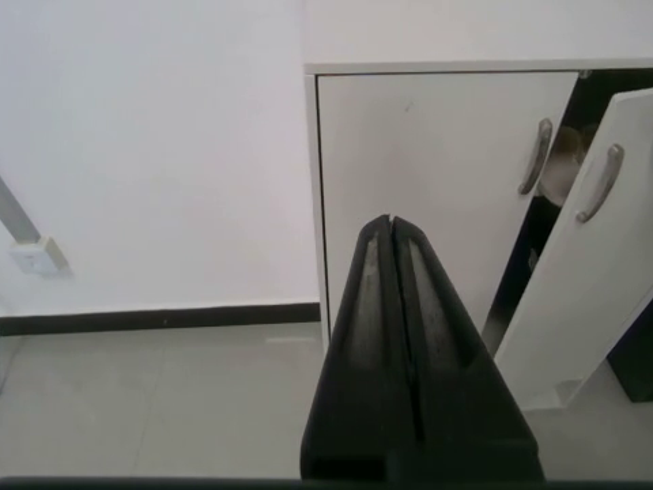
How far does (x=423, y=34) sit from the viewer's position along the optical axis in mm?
388

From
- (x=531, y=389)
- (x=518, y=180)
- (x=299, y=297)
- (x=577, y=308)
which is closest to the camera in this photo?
(x=518, y=180)

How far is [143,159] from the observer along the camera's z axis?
738mm

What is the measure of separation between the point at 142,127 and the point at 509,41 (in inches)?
21.39

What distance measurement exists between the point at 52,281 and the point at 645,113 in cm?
101.8

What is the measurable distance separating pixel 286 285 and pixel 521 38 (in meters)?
0.686

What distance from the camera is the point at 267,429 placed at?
0.884 metres

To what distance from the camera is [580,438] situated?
2.788ft

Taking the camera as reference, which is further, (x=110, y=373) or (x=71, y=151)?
(x=110, y=373)

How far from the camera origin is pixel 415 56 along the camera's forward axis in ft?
1.196

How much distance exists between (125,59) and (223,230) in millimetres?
324

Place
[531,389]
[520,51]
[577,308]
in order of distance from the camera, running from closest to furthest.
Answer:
[520,51] < [577,308] < [531,389]

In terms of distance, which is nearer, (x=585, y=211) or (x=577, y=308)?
(x=585, y=211)

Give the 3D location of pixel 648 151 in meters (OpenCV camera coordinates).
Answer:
(0.321, -0.093, 0.425)

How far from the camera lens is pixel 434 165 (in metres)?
0.436

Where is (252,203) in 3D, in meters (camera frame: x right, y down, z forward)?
(-0.130, -0.073, 0.802)

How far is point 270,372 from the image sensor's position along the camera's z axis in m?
0.963

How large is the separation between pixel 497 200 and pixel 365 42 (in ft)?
0.716

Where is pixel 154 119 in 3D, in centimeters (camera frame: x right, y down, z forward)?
(-25.7, -18.9, 69.0)

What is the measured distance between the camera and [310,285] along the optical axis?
96.2 cm

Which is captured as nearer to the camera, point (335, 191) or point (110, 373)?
point (335, 191)

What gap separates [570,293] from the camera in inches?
23.10

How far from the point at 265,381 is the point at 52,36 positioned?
0.696 meters
